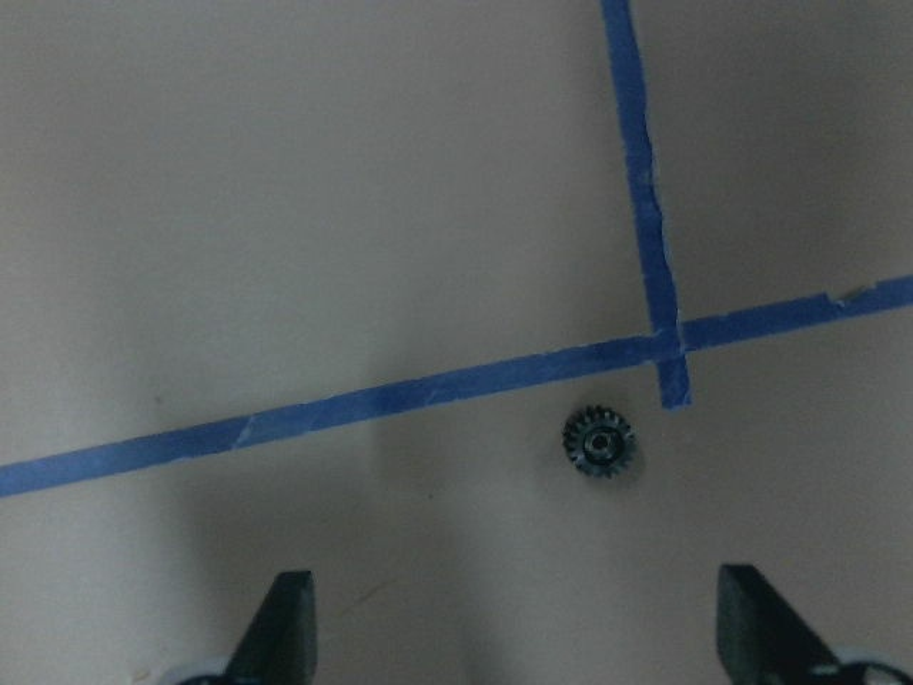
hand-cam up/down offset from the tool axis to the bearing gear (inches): up: 0.9
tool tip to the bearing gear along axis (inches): 2.3
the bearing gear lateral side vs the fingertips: right
